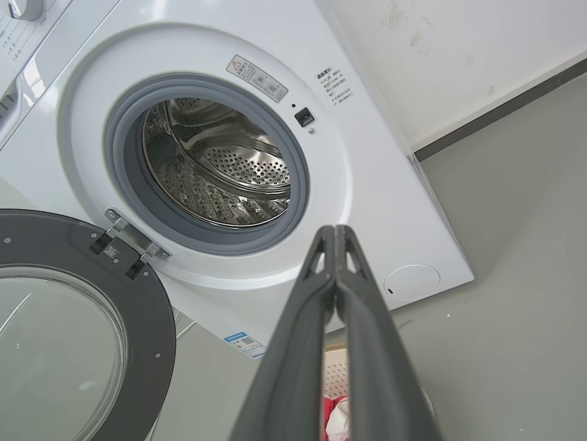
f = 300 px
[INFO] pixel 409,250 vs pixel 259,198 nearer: pixel 409,250
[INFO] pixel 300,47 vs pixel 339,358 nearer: pixel 300,47
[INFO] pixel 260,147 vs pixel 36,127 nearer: pixel 36,127
